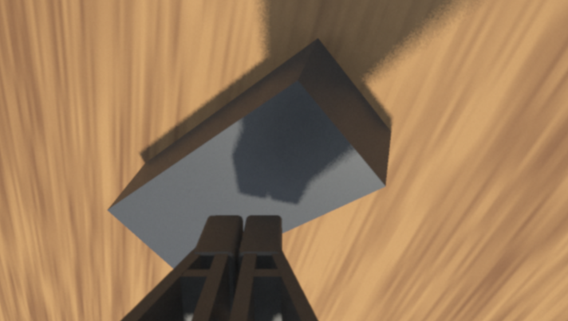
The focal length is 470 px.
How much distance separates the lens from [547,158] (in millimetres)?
134

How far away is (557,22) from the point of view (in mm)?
113

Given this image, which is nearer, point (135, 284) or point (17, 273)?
point (135, 284)

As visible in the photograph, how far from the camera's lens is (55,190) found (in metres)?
0.195

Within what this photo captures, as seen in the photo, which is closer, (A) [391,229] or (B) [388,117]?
(B) [388,117]

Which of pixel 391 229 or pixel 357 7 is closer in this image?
pixel 357 7

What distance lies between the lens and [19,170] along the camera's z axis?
193mm

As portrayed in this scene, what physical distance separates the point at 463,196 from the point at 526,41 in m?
0.051

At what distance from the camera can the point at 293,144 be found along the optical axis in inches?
4.70

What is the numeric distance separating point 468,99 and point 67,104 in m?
0.133

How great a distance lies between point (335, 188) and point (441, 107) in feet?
0.128

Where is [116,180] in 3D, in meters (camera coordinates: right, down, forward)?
(-0.066, 0.008, 0.182)

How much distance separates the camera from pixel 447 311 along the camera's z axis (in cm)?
18.1

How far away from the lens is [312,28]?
0.420ft

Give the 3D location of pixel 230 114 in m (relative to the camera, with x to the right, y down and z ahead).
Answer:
(-0.015, -0.013, 0.132)

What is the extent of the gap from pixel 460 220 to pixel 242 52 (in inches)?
3.49

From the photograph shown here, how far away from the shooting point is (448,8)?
0.117 metres
